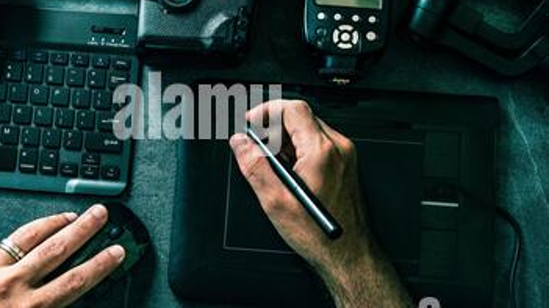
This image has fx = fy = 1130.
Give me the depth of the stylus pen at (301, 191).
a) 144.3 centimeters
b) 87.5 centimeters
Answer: b
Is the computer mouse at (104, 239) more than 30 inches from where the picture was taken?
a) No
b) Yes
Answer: b
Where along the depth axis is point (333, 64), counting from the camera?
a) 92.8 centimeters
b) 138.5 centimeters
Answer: a
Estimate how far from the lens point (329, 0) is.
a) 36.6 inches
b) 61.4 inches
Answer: a
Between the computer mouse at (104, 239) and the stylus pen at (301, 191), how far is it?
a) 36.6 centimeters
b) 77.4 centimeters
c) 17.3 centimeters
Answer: c
